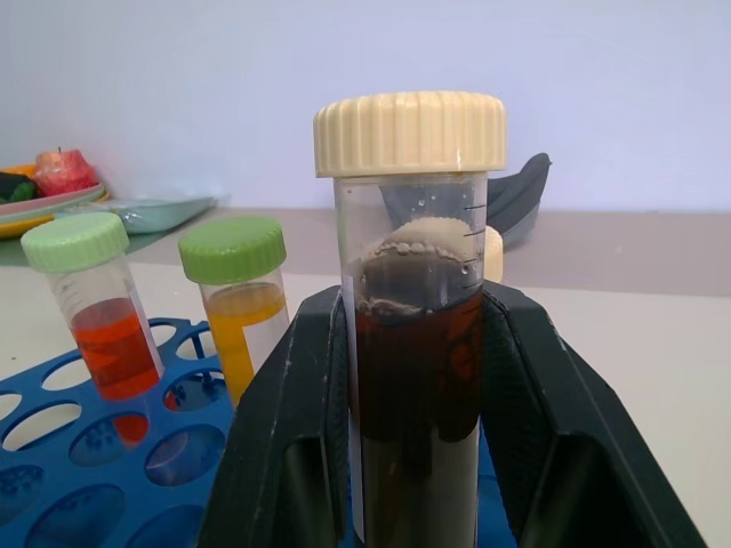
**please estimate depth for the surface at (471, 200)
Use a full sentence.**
Measured from the camera, the surface at (471, 200) is 7 cm away.

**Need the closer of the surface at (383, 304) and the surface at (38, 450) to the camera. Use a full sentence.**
When the surface at (383, 304) and the surface at (38, 450) are compared by distance to the camera, the closer is the surface at (383, 304).

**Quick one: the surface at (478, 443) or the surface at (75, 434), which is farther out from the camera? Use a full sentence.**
Ranking the surface at (75, 434) and the surface at (478, 443) by depth, the farther comes out as the surface at (75, 434).

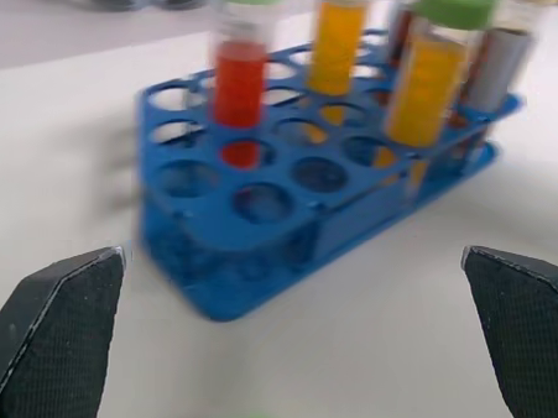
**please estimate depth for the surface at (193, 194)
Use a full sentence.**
Measured from the camera, the surface at (193, 194) is 22 cm away.

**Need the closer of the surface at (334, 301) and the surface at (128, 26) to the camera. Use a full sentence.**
When the surface at (334, 301) and the surface at (128, 26) are compared by distance to the camera, the closer is the surface at (334, 301).

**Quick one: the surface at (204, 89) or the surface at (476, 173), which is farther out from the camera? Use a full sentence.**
Ranking the surface at (476, 173) and the surface at (204, 89) by depth, the farther comes out as the surface at (476, 173).

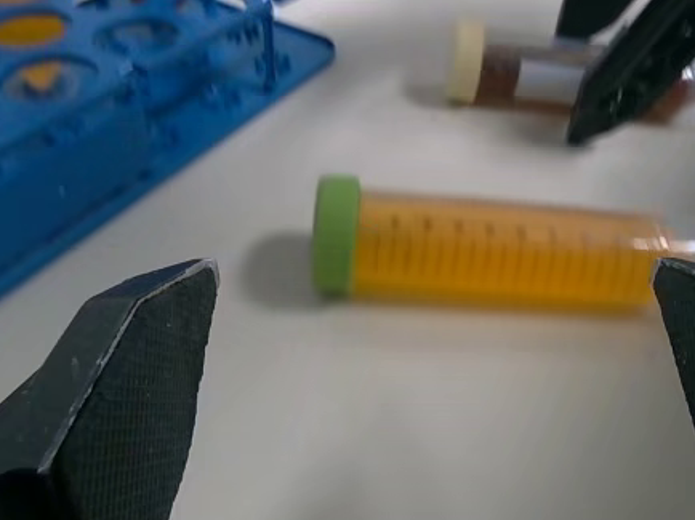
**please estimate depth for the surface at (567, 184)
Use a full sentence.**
Measured from the camera, the surface at (567, 184) is 23 cm away.

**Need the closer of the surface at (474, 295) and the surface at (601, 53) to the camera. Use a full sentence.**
When the surface at (474, 295) and the surface at (601, 53) are compared by distance to the camera, the closer is the surface at (474, 295).

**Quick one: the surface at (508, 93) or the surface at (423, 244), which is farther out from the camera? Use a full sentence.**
Ranking the surface at (423, 244) and the surface at (508, 93) by depth, the farther comes out as the surface at (508, 93).

